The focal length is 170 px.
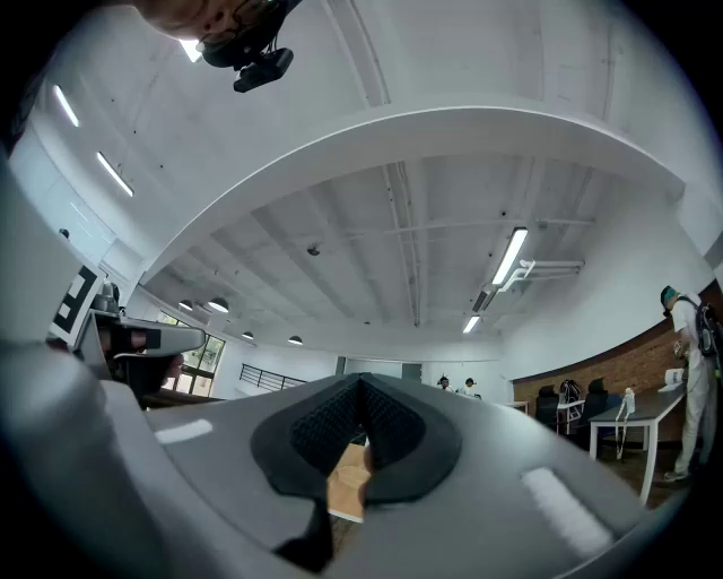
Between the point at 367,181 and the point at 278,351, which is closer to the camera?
the point at 367,181

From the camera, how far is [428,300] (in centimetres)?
416.7

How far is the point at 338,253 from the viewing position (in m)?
3.214

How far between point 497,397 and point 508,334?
185.7cm

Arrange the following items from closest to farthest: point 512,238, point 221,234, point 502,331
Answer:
point 512,238
point 221,234
point 502,331

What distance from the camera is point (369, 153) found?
0.667 m

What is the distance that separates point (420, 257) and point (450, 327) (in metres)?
3.451

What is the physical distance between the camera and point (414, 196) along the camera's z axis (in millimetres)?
1901

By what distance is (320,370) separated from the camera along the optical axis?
584.6 cm

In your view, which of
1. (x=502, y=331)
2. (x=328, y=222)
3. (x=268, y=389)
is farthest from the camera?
(x=268, y=389)

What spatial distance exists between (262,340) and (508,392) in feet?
30.964

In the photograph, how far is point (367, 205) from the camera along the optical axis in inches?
88.10

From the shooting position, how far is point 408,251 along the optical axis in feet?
9.344

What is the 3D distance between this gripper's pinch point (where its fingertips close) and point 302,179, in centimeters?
101.6

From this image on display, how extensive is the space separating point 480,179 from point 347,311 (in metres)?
4.824

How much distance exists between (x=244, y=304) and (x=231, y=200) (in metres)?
6.236

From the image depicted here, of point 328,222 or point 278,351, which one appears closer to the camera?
point 328,222

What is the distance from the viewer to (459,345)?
476.5 centimetres

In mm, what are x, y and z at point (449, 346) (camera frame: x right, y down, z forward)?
(2709, 1787, 4864)

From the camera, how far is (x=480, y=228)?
7.078 ft

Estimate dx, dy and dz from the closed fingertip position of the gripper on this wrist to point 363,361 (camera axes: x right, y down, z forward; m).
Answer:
(0.031, 2.867, 6.522)

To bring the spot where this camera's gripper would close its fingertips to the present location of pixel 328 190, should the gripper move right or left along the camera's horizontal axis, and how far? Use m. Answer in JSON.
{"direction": "left", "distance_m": 0.462}

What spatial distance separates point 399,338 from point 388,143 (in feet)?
18.139

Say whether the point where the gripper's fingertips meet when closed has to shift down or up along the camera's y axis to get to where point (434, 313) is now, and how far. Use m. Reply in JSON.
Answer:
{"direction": "down", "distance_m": 0.661}

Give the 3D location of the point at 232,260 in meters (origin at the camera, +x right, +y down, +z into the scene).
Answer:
(-3.302, -0.734, 3.670)

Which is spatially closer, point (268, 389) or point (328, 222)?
point (328, 222)

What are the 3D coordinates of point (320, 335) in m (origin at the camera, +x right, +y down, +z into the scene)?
(-1.647, 1.779, 6.402)
